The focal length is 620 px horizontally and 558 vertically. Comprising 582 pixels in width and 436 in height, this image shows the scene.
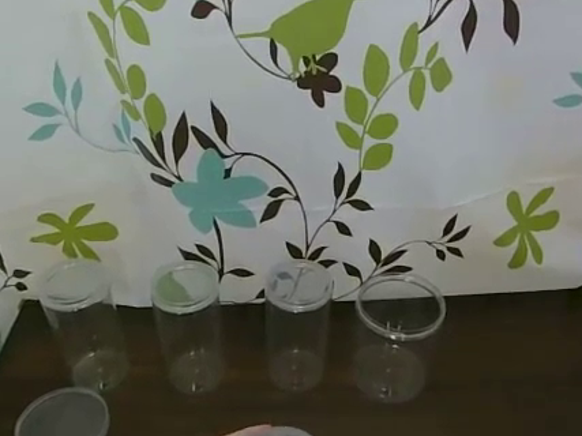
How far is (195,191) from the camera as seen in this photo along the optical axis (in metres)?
0.684

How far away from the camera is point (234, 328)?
0.763 meters

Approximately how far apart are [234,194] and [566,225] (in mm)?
437

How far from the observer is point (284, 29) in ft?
1.756

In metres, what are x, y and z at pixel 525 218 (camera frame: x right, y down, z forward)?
(0.288, -0.001, 0.768)

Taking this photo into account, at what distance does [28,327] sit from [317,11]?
1.984ft

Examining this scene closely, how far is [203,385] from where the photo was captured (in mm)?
795

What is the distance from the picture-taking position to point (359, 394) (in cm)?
79.8

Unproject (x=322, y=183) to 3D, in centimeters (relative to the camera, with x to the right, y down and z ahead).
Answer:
(3.4, -4.3, 67.3)

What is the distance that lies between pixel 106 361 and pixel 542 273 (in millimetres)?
578

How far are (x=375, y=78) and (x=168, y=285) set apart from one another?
411mm

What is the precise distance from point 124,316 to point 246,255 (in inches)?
6.83

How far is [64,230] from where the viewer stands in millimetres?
756

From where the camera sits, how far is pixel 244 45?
547mm

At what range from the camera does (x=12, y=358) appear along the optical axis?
2.628ft

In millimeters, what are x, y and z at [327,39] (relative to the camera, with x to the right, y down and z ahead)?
(32, -175, 539)

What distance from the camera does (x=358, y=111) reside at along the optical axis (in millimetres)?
601
